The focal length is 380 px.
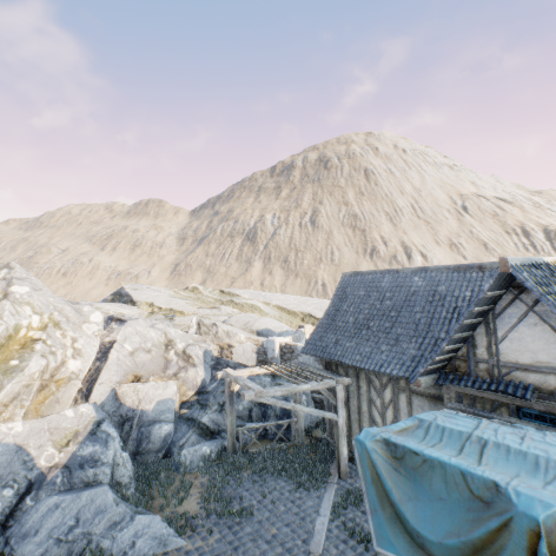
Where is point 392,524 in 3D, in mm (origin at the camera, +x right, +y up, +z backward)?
(1967, -4299, -7209)

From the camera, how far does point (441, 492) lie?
662cm

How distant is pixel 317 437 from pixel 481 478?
9.75 meters

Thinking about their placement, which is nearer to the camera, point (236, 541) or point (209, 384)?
point (236, 541)

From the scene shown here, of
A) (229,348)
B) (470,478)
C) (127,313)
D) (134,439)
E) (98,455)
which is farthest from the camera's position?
(127,313)

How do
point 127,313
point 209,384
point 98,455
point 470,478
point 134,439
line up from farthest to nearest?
point 127,313
point 209,384
point 134,439
point 98,455
point 470,478

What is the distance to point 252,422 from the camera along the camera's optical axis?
52.2 ft

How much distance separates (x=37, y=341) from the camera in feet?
46.1

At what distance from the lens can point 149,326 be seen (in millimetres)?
18599

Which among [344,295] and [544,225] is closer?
[344,295]

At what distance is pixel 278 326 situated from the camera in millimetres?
25235

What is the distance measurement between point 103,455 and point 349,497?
24.1 feet

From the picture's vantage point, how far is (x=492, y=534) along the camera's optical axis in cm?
578

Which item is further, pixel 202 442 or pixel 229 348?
pixel 229 348

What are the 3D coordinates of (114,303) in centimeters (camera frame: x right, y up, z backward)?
(-1254, -190, -2800)

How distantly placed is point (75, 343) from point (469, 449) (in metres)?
14.0

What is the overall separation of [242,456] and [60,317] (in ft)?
30.7

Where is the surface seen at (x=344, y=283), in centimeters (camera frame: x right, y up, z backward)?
(269, -17, -1606)

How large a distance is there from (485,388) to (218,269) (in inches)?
2711

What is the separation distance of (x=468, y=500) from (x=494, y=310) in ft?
15.2

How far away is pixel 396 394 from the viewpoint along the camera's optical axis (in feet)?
39.5

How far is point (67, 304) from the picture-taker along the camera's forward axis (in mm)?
16296

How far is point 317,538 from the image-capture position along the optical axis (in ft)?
31.6
